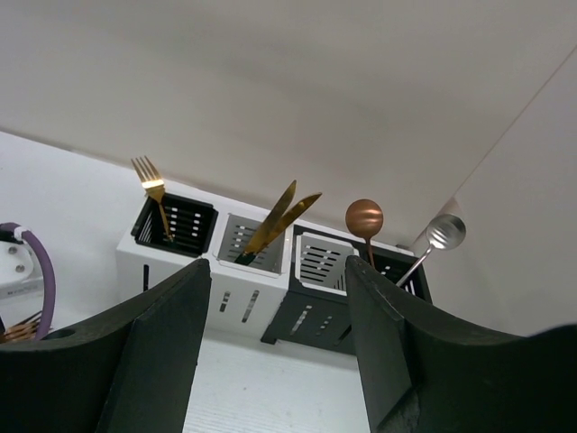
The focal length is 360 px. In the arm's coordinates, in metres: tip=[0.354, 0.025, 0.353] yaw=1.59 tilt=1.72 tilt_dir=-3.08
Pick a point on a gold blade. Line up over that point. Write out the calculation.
Gold blade: pixel (259, 238)
Spot straight below the gripper: below the picture
Gap right in the picture ≈ 0.026 m
Gap up in the picture ≈ 0.220 m
Picture right, in the arm's axes = (cos(yaw), sin(yaw)) = (cos(1.59), sin(1.59)) = (-0.019, 1.000)
Picture up, in the arm's axes = (-sin(yaw), cos(yaw)) = (-1.000, -0.019)
Move = gap right × picture right + gap up × picture up = 0.026 × (-0.019, 1.000) + 0.220 × (-1.000, -0.019) = (-0.220, 0.022) m
Target = tip + move = (0.354, 0.025) + (-0.220, 0.022) = (0.134, 0.047) m
Distance to move = √((-0.220)² + 0.022²) = 0.221 m
Lined up already (within 0.02 m)? 0.221 ≥ 0.02, so no
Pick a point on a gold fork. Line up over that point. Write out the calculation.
Gold fork: pixel (151, 179)
Spot straight below the gripper: below the picture
Gap right in the picture ≈ -0.114 m
Gap up in the picture ≈ 0.247 m
Picture right, in the arm's axes = (cos(yaw), sin(yaw)) = (cos(1.59), sin(1.59)) = (-0.019, 1.000)
Picture up, in the arm's axes = (-sin(yaw), cos(yaw)) = (-1.000, -0.019)
Move = gap right × picture right + gap up × picture up = -0.114 × (-0.019, 1.000) + 0.247 × (-1.000, -0.019) = (-0.245, -0.119) m
Target = tip + move = (0.354, 0.025) + (-0.245, -0.119) = (0.109, -0.094) m
Distance to move = √((-0.245)² + (-0.119)²) = 0.272 m
Lined up already (within 0.02 m)? 0.272 ≥ 0.02, so no
